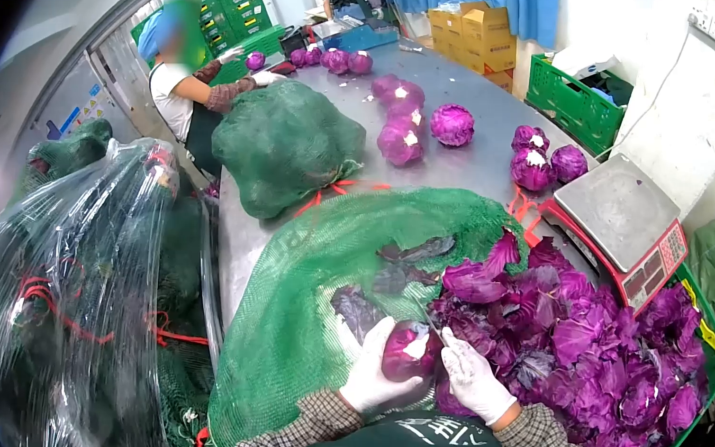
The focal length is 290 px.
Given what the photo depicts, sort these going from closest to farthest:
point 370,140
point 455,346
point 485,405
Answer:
point 485,405 → point 455,346 → point 370,140

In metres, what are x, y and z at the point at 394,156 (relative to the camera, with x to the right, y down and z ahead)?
(0.093, -0.174, 0.741)

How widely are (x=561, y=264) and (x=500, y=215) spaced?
0.532 feet

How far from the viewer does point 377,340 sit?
40.9cm

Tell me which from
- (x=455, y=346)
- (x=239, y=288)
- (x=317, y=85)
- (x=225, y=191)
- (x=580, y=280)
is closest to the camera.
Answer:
(x=455, y=346)

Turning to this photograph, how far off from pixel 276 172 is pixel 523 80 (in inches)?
81.88

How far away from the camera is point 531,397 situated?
340 mm

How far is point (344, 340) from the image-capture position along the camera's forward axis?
1.808 ft

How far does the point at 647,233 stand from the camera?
0.364 meters

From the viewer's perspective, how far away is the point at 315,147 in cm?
73.3

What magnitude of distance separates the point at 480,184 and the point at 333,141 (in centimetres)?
40.2

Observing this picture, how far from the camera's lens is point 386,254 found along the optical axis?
612 mm

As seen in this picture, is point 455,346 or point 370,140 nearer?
point 455,346

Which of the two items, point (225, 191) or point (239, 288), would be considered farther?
point (225, 191)

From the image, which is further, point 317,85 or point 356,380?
point 317,85

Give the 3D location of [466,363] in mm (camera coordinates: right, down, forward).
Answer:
(141, 185, 332)

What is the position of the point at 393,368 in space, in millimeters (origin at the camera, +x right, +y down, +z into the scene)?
(49, 211, 383)

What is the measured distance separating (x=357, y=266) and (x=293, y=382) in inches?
10.34

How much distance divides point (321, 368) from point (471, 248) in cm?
37.1

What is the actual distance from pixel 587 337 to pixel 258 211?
2.673ft

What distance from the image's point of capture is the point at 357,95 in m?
1.137

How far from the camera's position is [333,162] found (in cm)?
76.3

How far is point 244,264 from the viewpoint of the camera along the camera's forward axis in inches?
29.50
